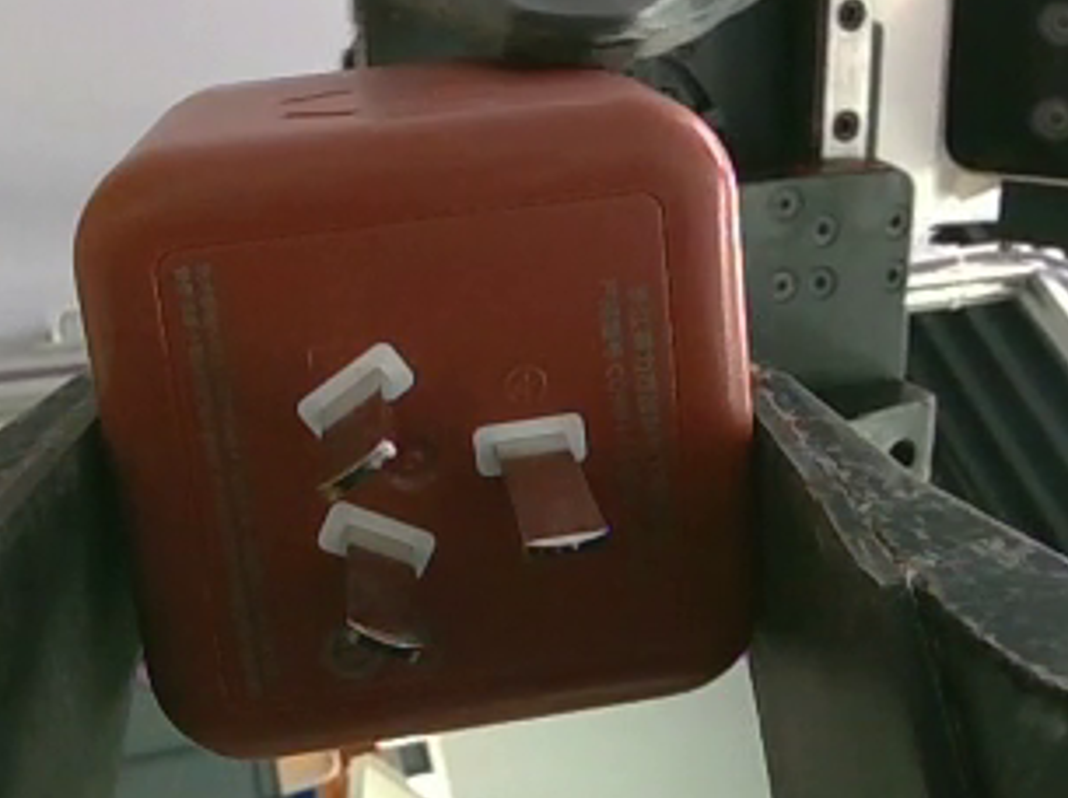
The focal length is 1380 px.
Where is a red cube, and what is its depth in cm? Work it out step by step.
Pixel: (425, 393)
Edge pixels: (108, 443), (747, 359)
Apparent size = √((747 − 108)² + (443 − 359)²) = 644 px
Physical size ≈ 5.7 cm
Distance from the camera = focal length × physical size / apparent size = 1380 × 5.7 / 644 = 12.2 cm
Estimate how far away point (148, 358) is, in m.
0.116
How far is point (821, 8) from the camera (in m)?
0.240
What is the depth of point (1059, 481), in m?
3.295
